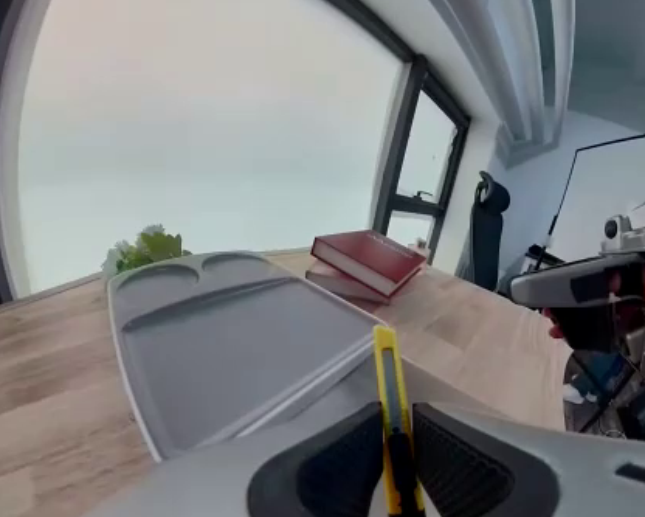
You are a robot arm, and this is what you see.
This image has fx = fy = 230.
[request] From where this photo was taken, how far away is the grey box located at 220,350 in centimeters? Just the number.
[reply] 16.7
[request] If I'm looking through this camera, how far away is the knife located at 389,418 in centimeters? Just the number.
[reply] 9.2
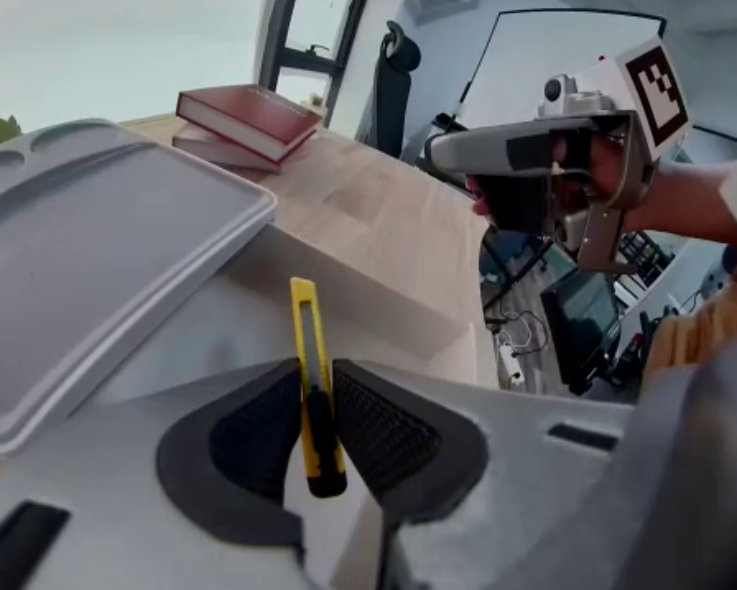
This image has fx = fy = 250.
[request] From where this photo was taken, how far away is the open grey box located at 395,299 in centimeters? Just the number.
[reply] 17.4
[request] If I'm looking through this camera, how far away is the spot at 423,237 in centimeters? Just the number.
[reply] 36.4
